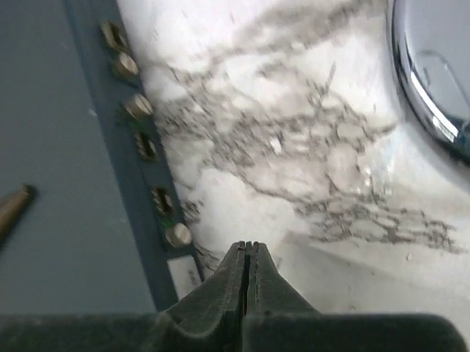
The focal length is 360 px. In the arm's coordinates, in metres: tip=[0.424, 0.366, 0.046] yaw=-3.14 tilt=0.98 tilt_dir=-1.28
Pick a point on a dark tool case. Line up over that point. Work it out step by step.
Dark tool case: at (53, 128)
Going straight down, the gripper lands at: (277, 247)
Gap right in the image: about -0.093 m
Gap up in the image: about 0.057 m
Image right, in the arm's axes = (cos(yaw), sin(yaw)) = (cos(-3.14), sin(-3.14)) = (-1.000, -0.002)
Image up, in the arm's axes = (-sin(yaw), cos(yaw)) = (0.002, -1.000)
Move = gap right * image right + gap up * image up = -0.093 * (-1.000, -0.002) + 0.057 * (0.002, -1.000) = (0.093, -0.057) m
New position = tip + move = (0.424, 0.366) + (0.093, -0.057) = (0.517, 0.309) m
Length of the move = sqrt(0.093^2 + (-0.057)^2) = 0.109 m
Already lined up (within 0.02 m)? 0.109 >= 0.02, so no
